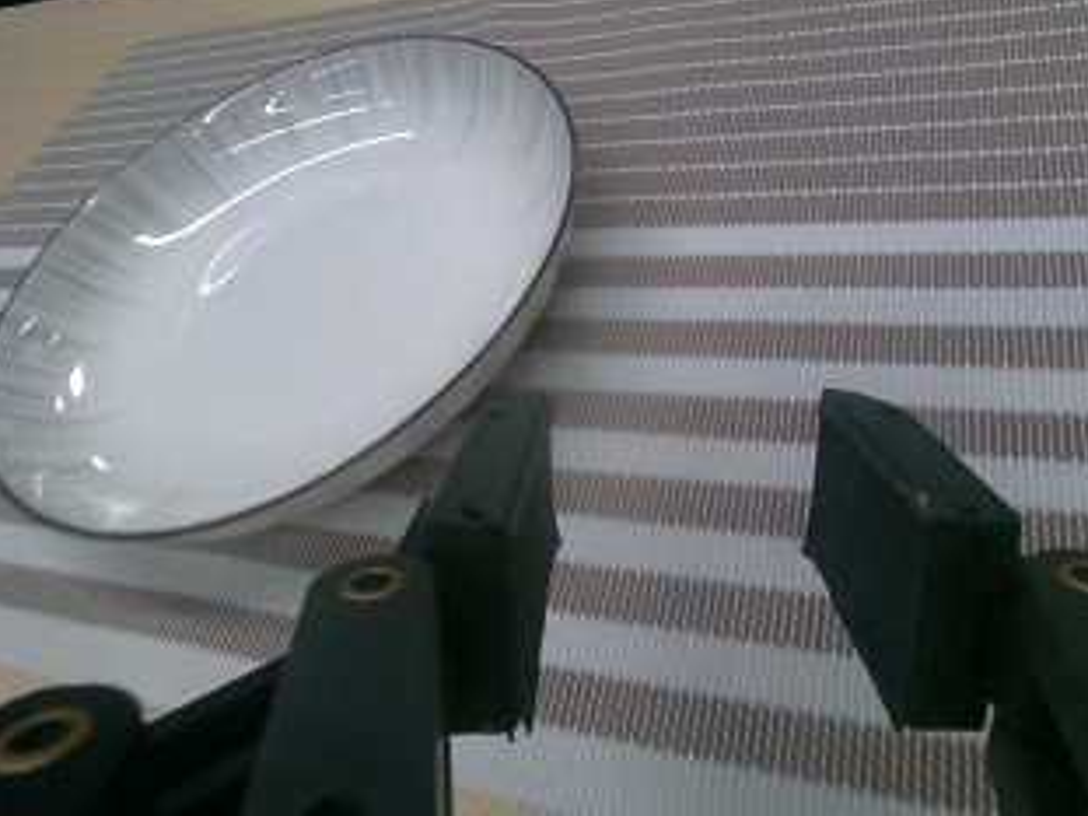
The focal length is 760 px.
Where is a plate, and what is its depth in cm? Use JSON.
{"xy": [278, 299], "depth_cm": 25.2}
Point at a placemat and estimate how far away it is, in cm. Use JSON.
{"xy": [869, 211], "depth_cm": 20.4}
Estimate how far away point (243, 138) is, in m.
0.279
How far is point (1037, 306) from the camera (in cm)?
17.5
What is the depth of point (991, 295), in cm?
18.0
